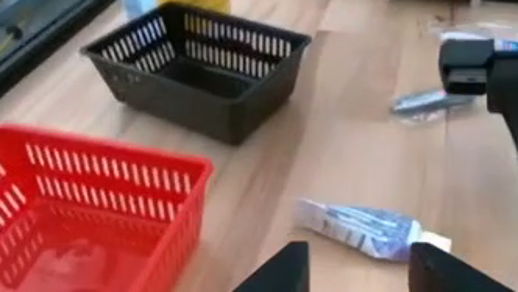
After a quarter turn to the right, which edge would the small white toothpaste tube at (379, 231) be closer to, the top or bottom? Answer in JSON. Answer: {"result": "bottom"}
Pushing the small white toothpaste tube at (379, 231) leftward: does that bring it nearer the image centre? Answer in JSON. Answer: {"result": "yes"}
